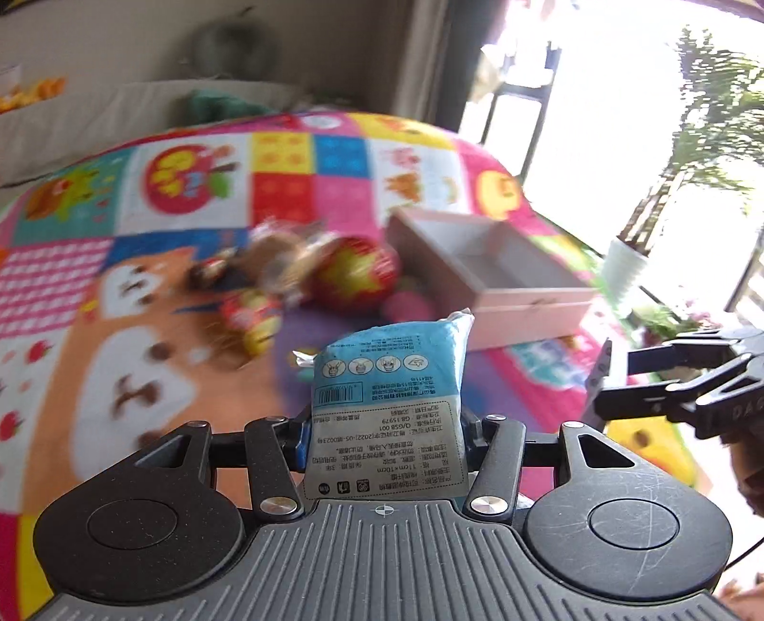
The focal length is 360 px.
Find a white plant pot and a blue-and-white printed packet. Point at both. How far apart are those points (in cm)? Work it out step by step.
White plant pot: at (621, 273), depth ≈ 160.2 cm
Blue-and-white printed packet: at (387, 382), depth ≈ 11.1 cm
Difference across the image ≈ 129.7 cm
Depth difference = 160.2 - 11.1 = 149.1 cm
Distance = √(difference across the image² + depth difference²) = √(129.7² + 149.1²) = 197.6 cm
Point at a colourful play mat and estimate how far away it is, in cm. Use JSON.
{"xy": [167, 335], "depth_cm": 26.1}
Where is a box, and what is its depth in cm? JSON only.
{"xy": [525, 320], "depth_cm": 34.0}
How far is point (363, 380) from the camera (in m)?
0.112
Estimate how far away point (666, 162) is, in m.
1.358
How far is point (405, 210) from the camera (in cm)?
43.3
